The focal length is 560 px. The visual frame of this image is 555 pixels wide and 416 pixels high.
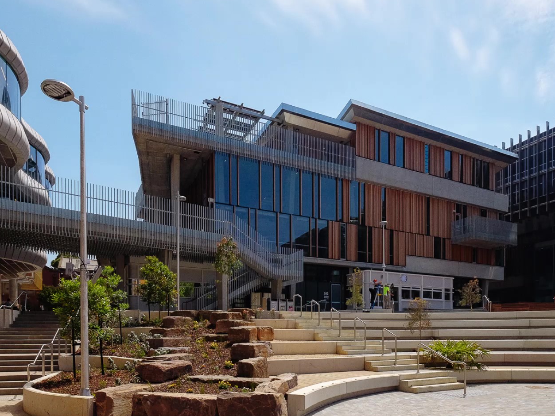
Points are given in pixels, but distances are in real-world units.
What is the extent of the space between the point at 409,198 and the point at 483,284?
38.0ft

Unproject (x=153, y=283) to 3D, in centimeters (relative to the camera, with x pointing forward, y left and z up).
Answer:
(2181, 490, -297)

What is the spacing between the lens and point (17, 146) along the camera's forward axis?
25051 millimetres

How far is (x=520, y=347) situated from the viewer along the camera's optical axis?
1939 centimetres

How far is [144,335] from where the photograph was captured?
1754 centimetres

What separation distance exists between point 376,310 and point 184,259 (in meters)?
11.0

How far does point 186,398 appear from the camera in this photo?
973 cm

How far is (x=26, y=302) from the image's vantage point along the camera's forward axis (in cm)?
3579

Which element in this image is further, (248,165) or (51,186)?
(51,186)

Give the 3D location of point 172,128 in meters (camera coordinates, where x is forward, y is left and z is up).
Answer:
(29.40, 5.55, 4.24)

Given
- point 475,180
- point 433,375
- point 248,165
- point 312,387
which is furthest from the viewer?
point 475,180

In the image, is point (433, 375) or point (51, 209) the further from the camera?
point (51, 209)

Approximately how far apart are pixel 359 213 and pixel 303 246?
523cm

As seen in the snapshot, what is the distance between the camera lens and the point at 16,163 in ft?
89.9

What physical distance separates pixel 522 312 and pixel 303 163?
15797mm

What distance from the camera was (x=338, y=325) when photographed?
21.0 meters

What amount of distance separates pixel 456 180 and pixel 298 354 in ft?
99.4

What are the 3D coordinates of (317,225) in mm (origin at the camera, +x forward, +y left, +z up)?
(35572, -2546, -1118)

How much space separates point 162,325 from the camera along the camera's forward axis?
62.9 ft

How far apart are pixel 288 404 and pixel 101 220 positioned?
16464mm

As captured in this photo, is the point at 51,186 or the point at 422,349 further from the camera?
the point at 51,186

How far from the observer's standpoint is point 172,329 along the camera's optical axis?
1794 centimetres

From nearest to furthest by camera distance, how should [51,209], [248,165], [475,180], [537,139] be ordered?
[51,209] < [248,165] < [475,180] < [537,139]
